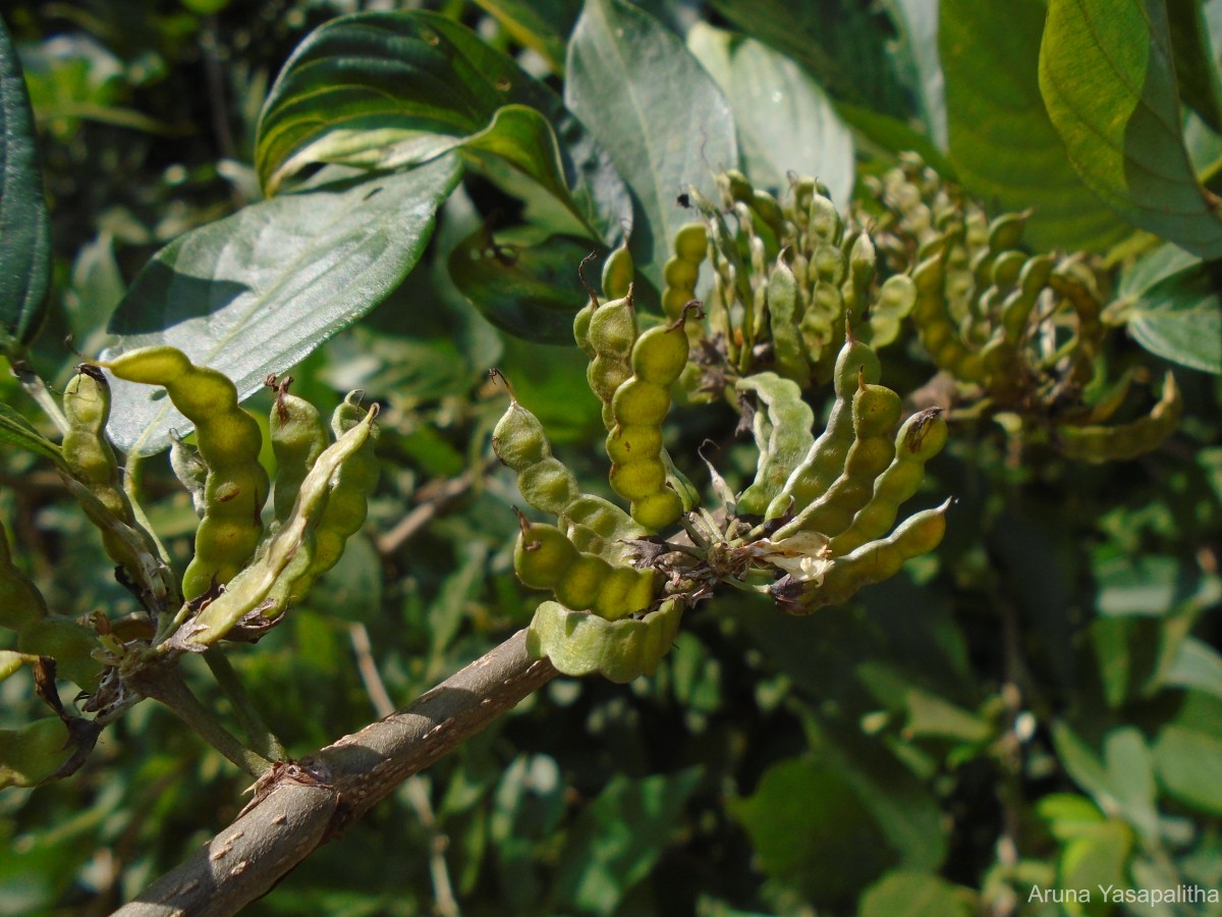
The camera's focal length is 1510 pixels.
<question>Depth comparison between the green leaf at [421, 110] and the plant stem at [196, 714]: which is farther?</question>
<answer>the green leaf</answer>
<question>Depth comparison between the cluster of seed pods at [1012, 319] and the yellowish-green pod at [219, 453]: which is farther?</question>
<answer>the cluster of seed pods</answer>
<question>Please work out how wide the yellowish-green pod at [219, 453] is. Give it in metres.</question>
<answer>0.009 metres</answer>
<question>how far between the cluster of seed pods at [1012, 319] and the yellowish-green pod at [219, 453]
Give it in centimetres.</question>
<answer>14.7 centimetres</answer>
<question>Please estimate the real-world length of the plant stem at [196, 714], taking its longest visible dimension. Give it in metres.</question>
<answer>0.024 metres</answer>
